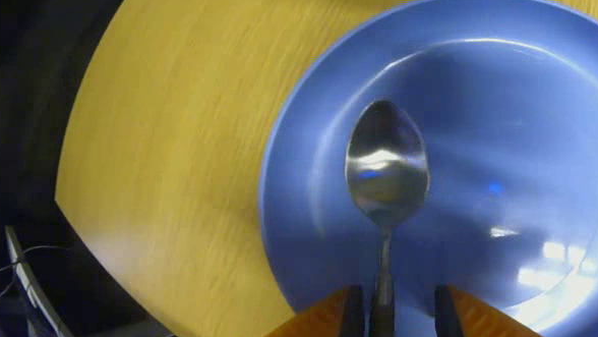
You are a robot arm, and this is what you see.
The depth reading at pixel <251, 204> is 20.5 centimetres.
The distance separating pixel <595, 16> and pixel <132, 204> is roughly 37.6 centimetres.
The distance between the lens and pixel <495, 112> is 13.3 centimetres.
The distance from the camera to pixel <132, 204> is 27.4 centimetres.
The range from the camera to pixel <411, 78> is 15.0 centimetres.
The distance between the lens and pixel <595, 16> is 11.2 centimetres.
